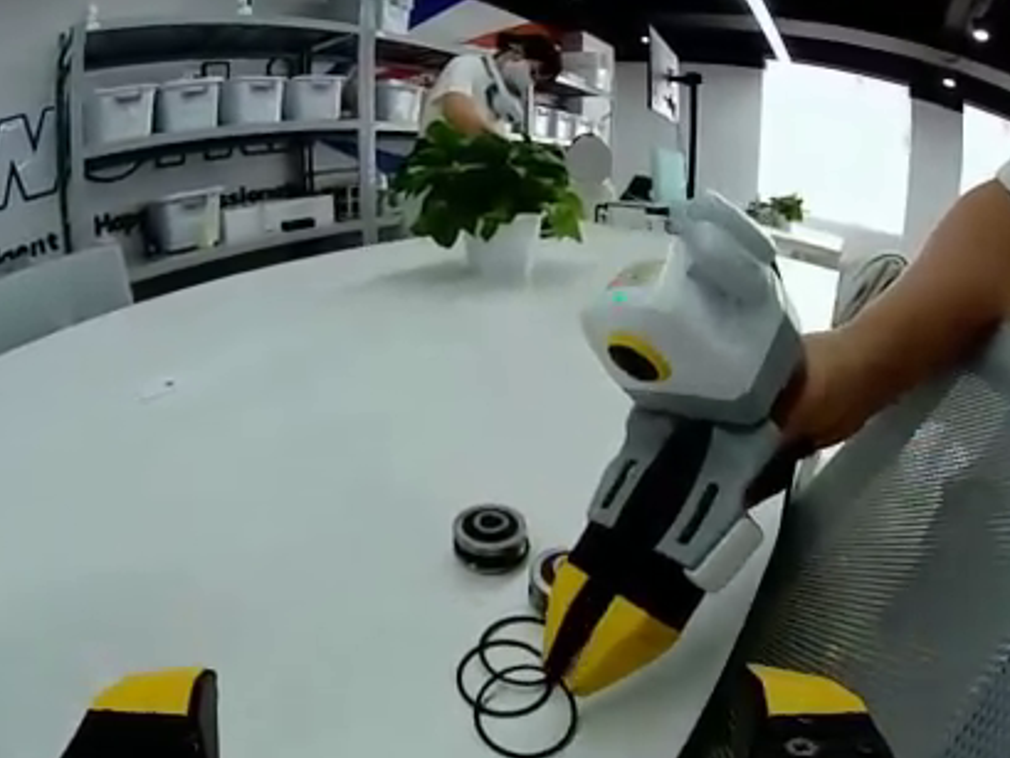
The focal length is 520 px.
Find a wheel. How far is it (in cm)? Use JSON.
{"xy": [492, 537], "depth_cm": 28.6}
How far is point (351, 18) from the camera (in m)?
2.046
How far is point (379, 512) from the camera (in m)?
0.331
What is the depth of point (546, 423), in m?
0.440
